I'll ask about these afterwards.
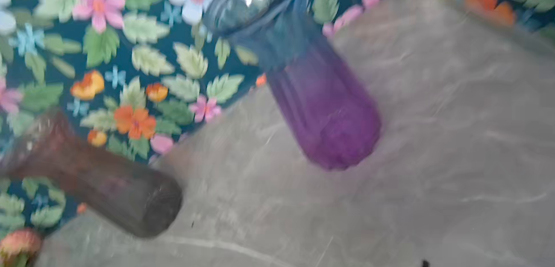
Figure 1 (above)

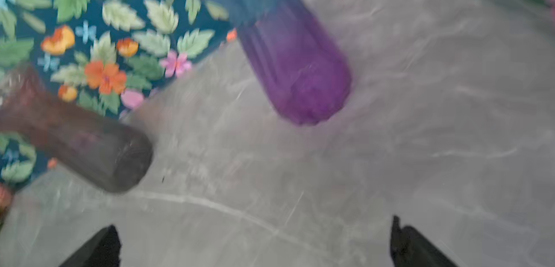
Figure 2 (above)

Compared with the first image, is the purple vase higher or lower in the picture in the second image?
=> higher
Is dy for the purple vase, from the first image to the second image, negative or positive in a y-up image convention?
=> positive
